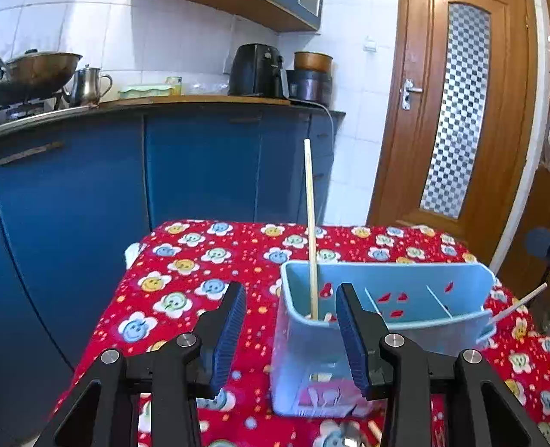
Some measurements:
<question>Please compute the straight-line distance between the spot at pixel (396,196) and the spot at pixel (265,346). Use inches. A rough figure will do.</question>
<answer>56</answer>
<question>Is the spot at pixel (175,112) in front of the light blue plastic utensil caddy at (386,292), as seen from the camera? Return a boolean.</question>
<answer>False</answer>
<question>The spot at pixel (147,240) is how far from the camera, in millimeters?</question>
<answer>409</answer>
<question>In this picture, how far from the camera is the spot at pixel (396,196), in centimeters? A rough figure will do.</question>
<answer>144</answer>
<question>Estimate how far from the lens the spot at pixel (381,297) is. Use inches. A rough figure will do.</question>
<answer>8</answer>
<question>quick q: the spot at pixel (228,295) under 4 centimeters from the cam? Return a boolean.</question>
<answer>False</answer>
